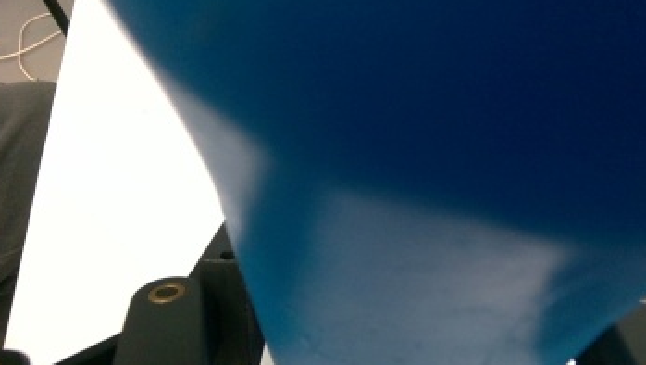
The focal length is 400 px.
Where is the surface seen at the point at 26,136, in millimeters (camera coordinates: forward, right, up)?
(347, -250, 39)

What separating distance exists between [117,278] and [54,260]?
0.108 ft

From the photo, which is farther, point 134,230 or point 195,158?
point 195,158

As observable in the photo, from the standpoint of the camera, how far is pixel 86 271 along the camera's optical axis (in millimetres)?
179

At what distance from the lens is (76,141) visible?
0.759ft

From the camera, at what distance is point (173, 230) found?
19.2 cm

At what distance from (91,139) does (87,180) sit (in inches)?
1.23

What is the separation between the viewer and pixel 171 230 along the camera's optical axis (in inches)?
7.55

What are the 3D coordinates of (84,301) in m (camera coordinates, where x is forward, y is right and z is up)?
(0.170, -0.101, -0.050)

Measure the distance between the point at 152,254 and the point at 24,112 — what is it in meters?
0.27

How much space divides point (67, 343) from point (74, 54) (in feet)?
0.69

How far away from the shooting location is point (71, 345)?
15.9 cm

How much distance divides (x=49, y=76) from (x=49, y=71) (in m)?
0.04

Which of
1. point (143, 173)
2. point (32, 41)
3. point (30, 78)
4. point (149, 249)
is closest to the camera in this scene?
point (149, 249)

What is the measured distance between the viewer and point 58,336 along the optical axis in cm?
16.1

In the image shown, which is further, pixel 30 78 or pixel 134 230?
pixel 30 78

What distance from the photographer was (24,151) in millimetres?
345

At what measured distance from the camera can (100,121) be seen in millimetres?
241

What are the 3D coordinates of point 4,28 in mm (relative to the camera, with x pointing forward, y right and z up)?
(1585, -1214, 586)

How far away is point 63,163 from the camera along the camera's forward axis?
22.1cm

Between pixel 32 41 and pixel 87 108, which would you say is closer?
pixel 87 108

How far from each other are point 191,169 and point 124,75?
0.336 ft

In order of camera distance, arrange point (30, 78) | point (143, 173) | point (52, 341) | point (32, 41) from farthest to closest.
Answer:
point (32, 41), point (30, 78), point (143, 173), point (52, 341)
